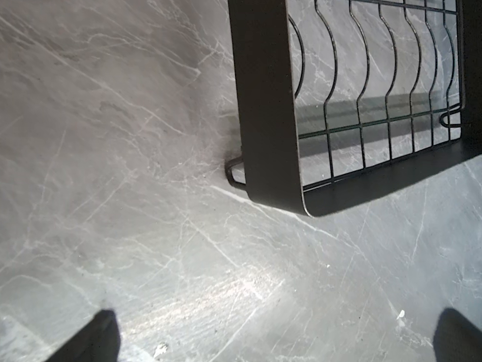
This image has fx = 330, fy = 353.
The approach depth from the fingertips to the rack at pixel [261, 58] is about 0.097 metres.
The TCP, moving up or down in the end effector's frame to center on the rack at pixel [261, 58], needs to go 0.051 metres up.
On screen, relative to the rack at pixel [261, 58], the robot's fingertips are lower.
